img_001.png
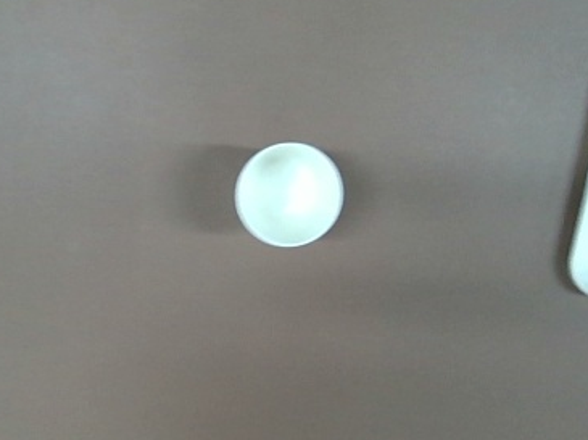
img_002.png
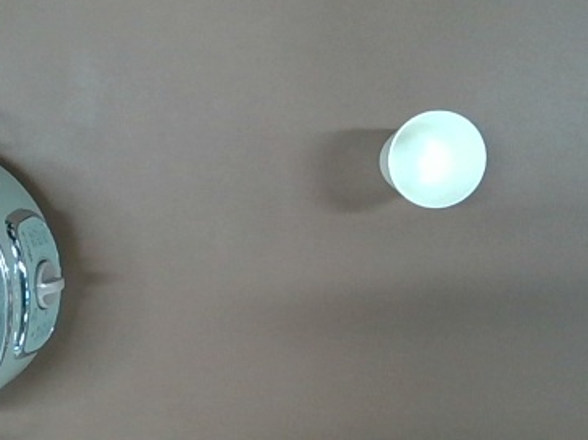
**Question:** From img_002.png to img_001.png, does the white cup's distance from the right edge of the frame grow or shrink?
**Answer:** grow

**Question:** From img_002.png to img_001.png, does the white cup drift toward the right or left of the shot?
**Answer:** left

